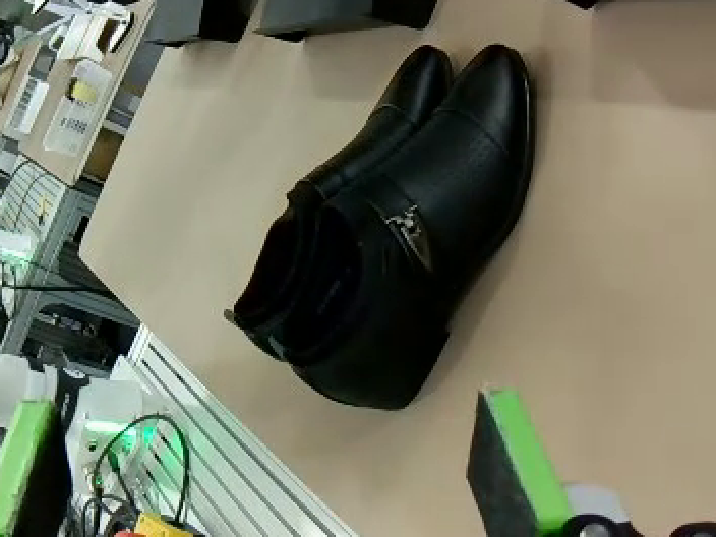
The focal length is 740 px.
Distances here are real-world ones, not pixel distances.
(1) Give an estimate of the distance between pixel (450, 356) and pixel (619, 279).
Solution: The 3D distance between pixel (450, 356) and pixel (619, 279) comes to 13.3 centimeters.
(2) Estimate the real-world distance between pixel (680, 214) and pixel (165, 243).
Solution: A string stretched from pixel (680, 214) to pixel (165, 243) would measure 68.3 centimeters.
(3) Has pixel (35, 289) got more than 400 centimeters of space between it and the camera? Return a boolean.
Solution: False
